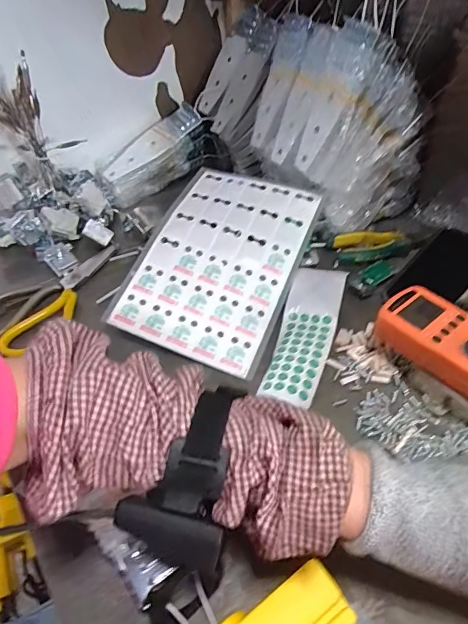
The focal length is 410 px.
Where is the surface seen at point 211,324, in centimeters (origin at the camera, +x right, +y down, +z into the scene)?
(-2.5, 1.4, 46.3)

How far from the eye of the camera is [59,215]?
59.9 centimetres

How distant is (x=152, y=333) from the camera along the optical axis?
0.455 metres

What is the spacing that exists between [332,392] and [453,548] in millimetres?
190

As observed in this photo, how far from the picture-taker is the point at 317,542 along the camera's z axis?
24.0 centimetres

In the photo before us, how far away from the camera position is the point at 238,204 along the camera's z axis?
521 mm

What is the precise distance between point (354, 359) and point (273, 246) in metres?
0.161

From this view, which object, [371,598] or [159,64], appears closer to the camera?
[371,598]

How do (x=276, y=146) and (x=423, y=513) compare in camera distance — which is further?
(x=276, y=146)

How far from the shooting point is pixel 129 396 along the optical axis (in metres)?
0.238

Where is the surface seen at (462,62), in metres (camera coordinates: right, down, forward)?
(0.283, -0.309, 0.512)

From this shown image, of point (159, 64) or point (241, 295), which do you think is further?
point (159, 64)

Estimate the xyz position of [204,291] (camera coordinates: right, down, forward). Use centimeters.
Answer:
(-3.4, -2.3, 47.6)

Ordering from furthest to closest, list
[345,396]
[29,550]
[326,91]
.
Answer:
[29,550]
[326,91]
[345,396]

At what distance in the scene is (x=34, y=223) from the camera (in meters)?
0.547

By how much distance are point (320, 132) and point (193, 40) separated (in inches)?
12.25

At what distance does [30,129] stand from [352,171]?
0.387 meters

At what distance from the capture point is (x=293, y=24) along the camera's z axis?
52.6 cm

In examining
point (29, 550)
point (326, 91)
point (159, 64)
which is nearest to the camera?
point (326, 91)

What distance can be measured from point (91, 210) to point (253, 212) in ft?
0.758

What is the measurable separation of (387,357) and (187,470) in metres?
0.280

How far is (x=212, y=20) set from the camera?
0.642 metres

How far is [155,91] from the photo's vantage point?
67.6cm
